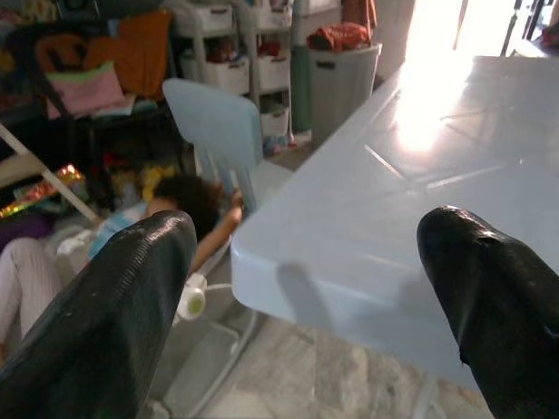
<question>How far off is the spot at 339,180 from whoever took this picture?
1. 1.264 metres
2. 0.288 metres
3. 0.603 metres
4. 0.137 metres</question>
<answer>2.</answer>
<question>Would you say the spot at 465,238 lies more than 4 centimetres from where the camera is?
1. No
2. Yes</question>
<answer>2.</answer>
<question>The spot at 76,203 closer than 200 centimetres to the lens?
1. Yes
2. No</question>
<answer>1.</answer>
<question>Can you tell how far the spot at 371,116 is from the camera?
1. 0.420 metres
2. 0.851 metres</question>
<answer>1.</answer>
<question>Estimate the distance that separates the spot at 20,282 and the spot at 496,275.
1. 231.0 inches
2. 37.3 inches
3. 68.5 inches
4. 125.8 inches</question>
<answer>2.</answer>
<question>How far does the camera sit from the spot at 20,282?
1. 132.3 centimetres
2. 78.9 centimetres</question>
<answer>2.</answer>
